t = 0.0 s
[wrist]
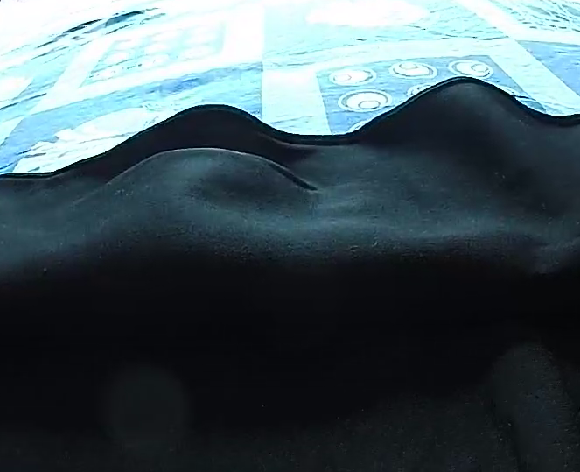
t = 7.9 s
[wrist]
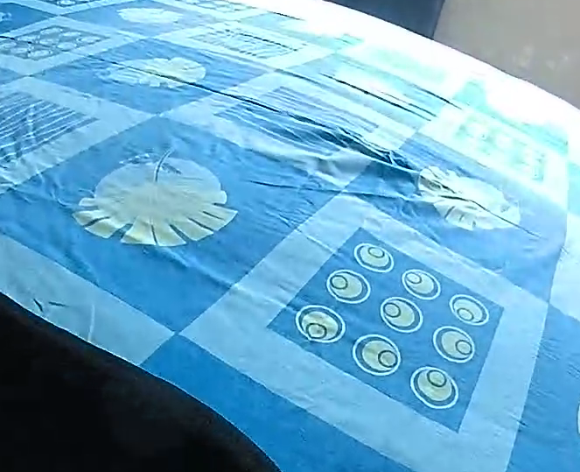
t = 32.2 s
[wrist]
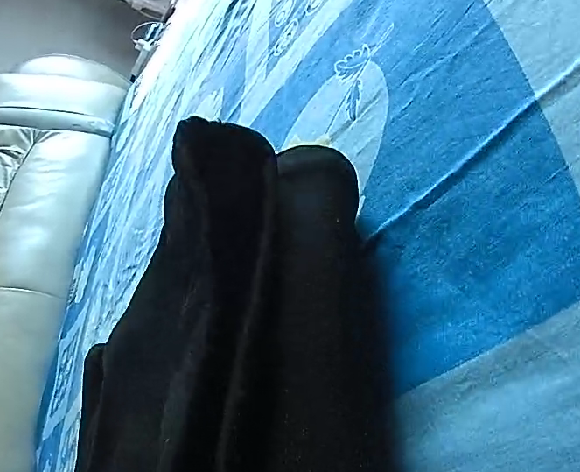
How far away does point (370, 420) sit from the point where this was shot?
Approx. 5.0 in.
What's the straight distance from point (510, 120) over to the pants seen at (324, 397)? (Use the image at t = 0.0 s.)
Approx. 6.6 in.
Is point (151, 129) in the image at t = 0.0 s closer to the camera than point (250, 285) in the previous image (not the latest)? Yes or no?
Yes.
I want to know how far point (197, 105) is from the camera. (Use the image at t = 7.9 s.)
Approx. 23.9 in.
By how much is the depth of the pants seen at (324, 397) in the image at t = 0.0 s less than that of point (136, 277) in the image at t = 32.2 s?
16.8 in.
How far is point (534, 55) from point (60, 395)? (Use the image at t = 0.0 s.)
Approx. 16.7 in.
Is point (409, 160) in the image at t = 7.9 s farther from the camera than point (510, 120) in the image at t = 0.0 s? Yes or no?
Yes.
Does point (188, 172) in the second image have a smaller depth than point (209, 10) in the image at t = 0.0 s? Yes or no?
Yes.
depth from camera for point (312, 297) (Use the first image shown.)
Approx. 6.8 in.
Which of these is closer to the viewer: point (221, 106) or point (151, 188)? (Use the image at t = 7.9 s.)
Point (151, 188).
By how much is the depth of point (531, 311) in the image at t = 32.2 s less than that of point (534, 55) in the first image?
11.6 in.
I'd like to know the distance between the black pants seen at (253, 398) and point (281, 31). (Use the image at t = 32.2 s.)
Approx. 13.4 in.
